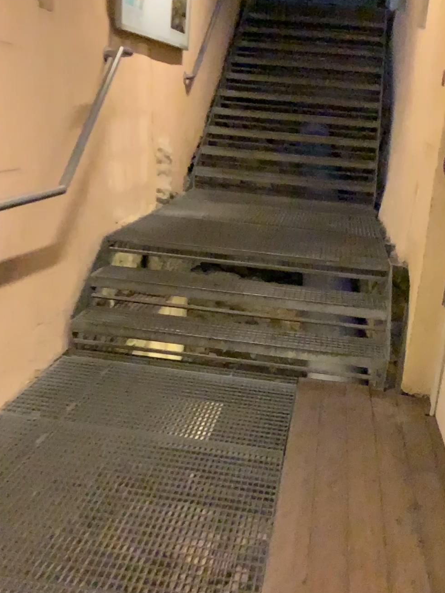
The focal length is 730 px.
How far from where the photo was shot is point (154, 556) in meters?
2.16

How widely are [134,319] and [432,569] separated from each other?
2.18m

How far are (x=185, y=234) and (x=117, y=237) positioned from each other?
407 mm

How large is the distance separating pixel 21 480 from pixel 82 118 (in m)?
1.94

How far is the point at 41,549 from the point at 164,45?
3826 millimetres

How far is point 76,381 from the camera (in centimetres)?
338

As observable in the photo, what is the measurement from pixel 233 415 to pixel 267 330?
733mm

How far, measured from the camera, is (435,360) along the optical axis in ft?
10.8

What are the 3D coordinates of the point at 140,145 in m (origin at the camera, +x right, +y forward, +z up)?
(-0.55, 4.96, 1.02)

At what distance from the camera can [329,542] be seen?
2.26 meters

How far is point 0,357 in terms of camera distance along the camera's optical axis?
3.05 m

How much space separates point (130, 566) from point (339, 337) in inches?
75.7

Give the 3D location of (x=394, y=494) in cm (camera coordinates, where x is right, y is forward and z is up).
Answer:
(62, 259, -72)

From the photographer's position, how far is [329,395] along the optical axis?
11.3ft

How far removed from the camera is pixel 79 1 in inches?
144

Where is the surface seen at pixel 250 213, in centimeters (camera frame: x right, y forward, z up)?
(19, 486, 55)

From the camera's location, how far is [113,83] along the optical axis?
4.30 meters

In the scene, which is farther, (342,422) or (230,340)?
(230,340)

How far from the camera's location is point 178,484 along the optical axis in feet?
8.41
